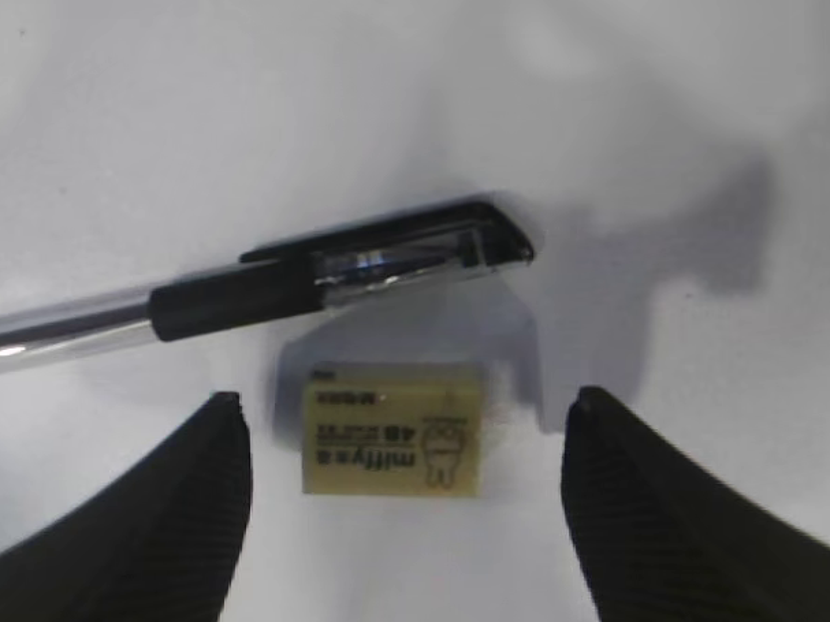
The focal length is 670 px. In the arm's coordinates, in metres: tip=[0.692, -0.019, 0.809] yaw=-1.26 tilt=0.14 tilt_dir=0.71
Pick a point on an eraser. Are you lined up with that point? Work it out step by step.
Eraser: at (395, 429)
Going straight down, the gripper lands at: (402, 409)
Gap right in the picture ~ -0.001 m
Gap up in the picture ~ -0.002 m
Picture right, in the arm's axes = (cos(yaw), sin(yaw)) = (cos(-1.26), sin(-1.26)) = (0.306, -0.952)
Picture up, in the arm's axes = (-sin(yaw), cos(yaw)) = (0.952, 0.306)
Move = gap right * picture right + gap up * picture up = -0.001 * (0.306, -0.952) + (-0.002) * (0.952, 0.306) = (-0.002, 0.000) m
New position = tip + move = (0.692, -0.019) + (-0.002, 0.000) = (0.690, -0.019) m
Length of the move = sqrt((-0.002)**2 + 0.000**2) = 0.002 m
Lined up (within 0.02 m)? 0.002 < 0.02, so yes
